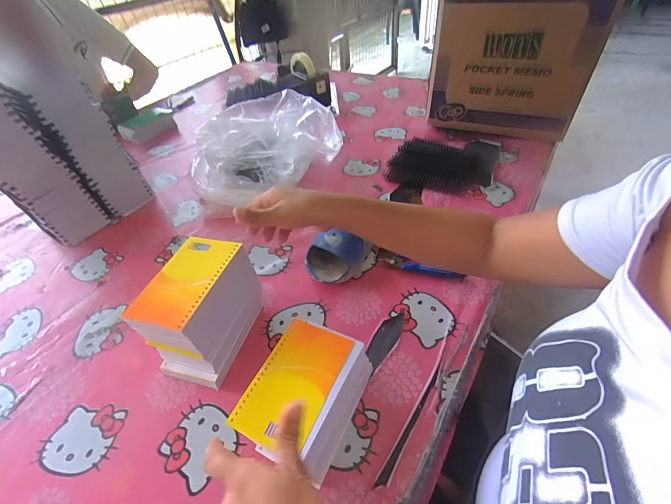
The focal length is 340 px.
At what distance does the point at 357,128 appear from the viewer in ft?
2.870

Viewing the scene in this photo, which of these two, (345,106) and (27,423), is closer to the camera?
(27,423)

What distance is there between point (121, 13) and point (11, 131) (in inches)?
58.21

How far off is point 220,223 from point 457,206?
0.453 meters

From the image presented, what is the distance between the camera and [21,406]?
419 mm

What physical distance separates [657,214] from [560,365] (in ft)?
0.378

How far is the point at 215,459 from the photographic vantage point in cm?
25.5

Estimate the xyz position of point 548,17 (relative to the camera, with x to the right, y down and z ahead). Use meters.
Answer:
(0.379, -0.417, 0.596)

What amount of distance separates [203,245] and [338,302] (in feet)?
0.659

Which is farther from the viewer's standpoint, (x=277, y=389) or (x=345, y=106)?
(x=345, y=106)

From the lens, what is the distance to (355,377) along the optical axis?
0.383 m

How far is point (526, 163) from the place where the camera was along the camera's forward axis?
68.8 centimetres

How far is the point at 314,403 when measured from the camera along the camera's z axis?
33.0cm

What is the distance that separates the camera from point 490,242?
0.374 meters

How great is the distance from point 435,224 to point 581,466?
0.842 ft

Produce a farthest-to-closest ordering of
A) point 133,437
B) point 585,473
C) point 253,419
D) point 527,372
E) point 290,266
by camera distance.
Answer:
point 290,266, point 133,437, point 253,419, point 527,372, point 585,473

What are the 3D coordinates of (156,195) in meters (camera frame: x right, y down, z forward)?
(-0.390, -0.124, 0.729)

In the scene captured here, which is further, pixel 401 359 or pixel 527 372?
pixel 401 359

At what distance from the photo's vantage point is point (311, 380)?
1.140 ft

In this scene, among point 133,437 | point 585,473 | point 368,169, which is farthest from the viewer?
point 368,169

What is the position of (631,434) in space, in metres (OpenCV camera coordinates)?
(0.144, 0.089, 0.163)

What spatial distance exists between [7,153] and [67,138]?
8.8 cm

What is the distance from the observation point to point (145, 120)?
1.016m
